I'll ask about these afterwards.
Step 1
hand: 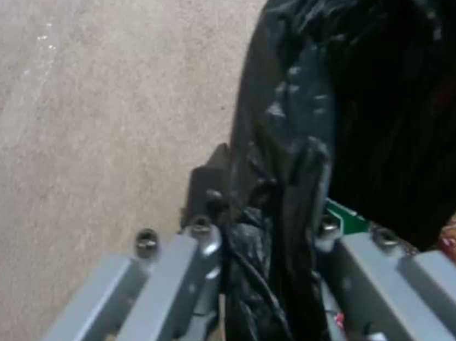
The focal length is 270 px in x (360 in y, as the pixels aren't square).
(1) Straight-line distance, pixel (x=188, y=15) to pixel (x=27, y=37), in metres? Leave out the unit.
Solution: 0.296
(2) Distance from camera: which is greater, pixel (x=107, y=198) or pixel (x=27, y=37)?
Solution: pixel (x=27, y=37)
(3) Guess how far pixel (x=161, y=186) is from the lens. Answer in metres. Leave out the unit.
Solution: 0.367
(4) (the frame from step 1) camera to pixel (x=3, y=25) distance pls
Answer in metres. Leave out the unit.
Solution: 0.467
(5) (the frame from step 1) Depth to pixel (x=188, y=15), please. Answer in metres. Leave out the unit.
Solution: 0.503
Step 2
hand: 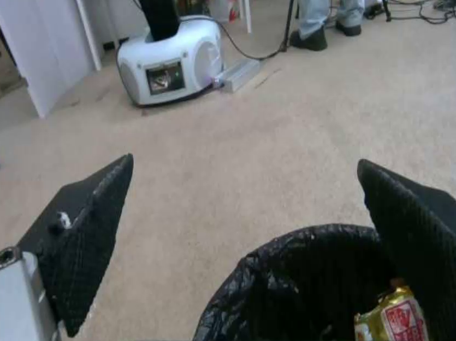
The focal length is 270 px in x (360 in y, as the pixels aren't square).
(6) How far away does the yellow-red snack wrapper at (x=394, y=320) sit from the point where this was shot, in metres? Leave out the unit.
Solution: 0.250
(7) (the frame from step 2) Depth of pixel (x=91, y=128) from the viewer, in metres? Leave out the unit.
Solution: 1.226
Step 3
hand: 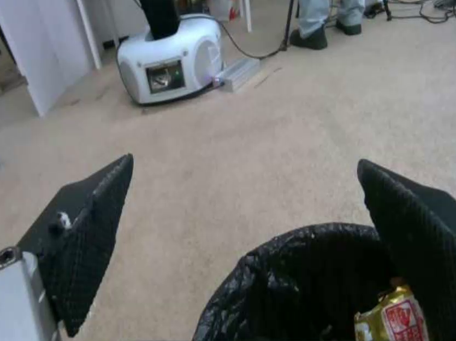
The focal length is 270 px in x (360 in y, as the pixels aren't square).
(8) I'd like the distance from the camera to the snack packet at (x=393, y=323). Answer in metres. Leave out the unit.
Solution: 0.251
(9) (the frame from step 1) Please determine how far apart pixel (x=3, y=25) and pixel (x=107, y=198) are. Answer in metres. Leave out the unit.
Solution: 0.360
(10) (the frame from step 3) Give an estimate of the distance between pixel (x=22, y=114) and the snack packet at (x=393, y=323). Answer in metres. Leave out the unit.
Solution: 1.928
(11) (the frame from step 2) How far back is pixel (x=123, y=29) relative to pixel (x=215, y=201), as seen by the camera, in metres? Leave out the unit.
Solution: 1.455
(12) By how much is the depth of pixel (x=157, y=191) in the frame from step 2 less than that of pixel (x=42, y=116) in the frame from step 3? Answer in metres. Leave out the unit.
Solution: 0.615
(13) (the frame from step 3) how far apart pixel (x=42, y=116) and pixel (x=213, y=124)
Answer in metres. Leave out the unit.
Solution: 1.066
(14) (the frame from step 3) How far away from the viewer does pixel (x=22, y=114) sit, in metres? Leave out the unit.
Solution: 1.529
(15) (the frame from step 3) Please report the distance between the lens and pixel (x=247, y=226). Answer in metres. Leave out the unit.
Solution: 0.668
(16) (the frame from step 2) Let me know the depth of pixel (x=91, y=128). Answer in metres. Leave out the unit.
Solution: 1.237
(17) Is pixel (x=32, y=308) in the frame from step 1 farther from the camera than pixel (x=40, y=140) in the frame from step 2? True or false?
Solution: false
